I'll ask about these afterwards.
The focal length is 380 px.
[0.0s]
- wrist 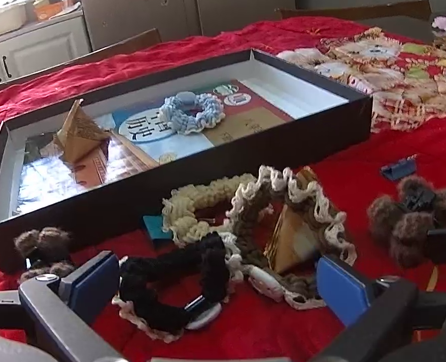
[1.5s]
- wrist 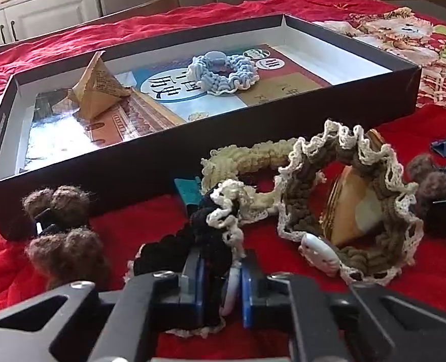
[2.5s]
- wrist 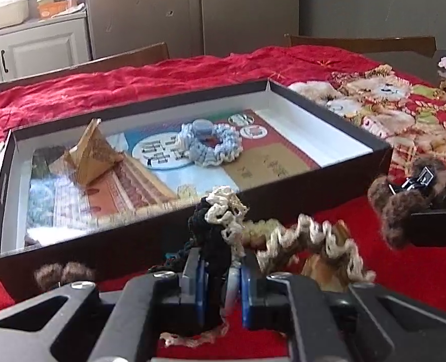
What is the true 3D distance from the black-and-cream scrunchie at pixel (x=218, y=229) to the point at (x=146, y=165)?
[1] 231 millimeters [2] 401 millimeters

[1]

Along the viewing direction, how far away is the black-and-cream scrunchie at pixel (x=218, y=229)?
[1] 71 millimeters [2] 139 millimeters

[2]

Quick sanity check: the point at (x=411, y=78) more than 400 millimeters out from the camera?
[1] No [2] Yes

[2]

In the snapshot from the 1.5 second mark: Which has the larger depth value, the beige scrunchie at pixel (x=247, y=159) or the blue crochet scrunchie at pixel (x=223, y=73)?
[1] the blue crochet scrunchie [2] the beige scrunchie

[1]

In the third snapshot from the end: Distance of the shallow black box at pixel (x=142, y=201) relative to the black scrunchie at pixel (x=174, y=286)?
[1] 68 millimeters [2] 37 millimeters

[1]

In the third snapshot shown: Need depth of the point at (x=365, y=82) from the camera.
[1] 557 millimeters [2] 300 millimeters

[1]

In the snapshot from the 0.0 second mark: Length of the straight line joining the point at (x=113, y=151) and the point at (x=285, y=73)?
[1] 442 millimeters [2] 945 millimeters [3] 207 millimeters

[3]

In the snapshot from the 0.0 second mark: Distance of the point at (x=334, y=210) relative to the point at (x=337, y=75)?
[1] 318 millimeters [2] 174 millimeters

[1]

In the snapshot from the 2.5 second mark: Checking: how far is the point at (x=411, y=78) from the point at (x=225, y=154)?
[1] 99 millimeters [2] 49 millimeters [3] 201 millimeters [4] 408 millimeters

[4]

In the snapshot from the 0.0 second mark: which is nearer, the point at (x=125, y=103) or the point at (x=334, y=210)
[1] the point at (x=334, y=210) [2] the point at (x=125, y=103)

[1]

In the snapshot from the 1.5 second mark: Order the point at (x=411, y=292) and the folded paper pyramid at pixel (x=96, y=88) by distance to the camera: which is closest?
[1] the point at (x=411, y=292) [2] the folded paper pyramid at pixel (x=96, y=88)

[1]

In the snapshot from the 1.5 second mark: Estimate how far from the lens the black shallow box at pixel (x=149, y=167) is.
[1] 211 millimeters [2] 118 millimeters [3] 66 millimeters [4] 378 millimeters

[1]

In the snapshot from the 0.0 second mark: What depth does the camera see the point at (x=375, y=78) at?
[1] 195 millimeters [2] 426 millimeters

[2]

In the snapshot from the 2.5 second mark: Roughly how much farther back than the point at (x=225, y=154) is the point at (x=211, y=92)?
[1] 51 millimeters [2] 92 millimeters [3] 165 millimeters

[2]

